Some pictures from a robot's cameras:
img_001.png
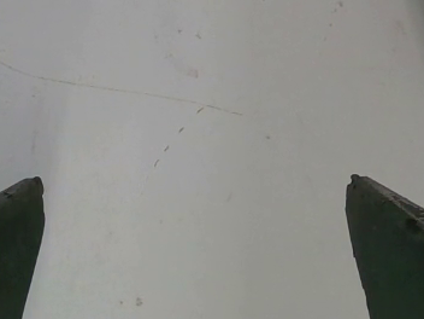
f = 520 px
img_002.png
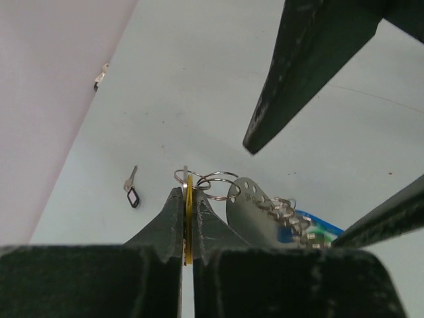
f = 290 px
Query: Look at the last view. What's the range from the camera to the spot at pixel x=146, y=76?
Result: 573 millimetres
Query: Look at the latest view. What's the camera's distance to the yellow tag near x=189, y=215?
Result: 106 millimetres
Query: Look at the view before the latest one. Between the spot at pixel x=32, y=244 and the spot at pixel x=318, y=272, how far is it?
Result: 209 millimetres
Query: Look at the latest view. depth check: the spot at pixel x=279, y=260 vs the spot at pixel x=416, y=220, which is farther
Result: the spot at pixel x=416, y=220
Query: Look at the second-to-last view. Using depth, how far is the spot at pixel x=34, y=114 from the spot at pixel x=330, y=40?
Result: 225 millimetres
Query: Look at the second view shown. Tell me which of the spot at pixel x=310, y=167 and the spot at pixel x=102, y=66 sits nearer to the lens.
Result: the spot at pixel x=310, y=167
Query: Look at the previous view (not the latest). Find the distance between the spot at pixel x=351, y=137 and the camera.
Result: 360 millimetres
